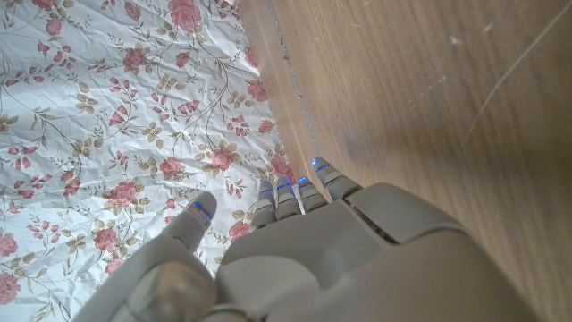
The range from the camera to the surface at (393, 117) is six inches.
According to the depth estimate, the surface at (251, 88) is twenty-two inches from the camera.
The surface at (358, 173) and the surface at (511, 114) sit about five inches from each other.
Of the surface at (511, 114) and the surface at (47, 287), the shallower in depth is the surface at (511, 114).
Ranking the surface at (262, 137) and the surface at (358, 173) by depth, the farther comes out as the surface at (262, 137).
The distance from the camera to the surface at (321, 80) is nine inches.
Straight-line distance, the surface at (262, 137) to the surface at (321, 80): thirteen inches.
